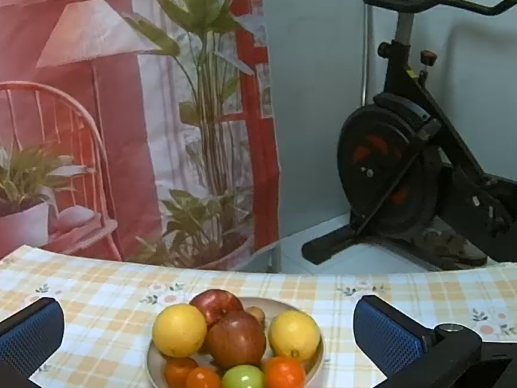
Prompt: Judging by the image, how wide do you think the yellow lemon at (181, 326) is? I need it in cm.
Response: 5.6 cm

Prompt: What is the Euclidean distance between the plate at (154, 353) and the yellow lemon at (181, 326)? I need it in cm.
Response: 7.1 cm

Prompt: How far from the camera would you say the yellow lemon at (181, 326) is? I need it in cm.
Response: 44.3 cm

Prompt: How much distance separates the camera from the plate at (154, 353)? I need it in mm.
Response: 485 mm

